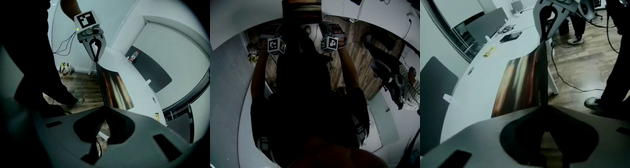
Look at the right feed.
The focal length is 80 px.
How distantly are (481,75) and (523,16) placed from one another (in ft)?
2.94

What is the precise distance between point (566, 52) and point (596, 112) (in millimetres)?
1019

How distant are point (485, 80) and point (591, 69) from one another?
1.16 meters

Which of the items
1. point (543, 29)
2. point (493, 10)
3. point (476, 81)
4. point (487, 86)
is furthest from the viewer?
point (493, 10)

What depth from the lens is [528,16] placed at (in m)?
0.68

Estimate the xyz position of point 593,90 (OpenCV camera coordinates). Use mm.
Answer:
(782, 113, 727)

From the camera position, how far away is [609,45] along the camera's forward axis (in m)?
0.74

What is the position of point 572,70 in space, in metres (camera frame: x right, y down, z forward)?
(0.665, -0.170, 0.969)

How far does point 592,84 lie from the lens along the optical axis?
0.75 meters

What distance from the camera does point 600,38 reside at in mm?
868

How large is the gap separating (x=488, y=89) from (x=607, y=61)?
1380 mm

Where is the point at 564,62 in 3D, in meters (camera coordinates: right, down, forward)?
(0.614, -0.320, 1.093)

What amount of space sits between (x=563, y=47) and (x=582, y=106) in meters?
1.08

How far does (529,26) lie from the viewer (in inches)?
18.10

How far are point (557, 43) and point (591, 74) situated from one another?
946 mm

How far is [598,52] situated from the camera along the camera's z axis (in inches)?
32.55

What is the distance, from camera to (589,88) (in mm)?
756

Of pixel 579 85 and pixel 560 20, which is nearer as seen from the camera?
pixel 560 20

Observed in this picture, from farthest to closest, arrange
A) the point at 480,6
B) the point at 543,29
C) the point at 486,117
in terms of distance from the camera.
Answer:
the point at 480,6
the point at 486,117
the point at 543,29

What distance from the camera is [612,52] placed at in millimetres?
682

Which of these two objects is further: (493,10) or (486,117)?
(493,10)

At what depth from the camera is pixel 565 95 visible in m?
0.90

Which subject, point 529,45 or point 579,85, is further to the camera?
point 579,85
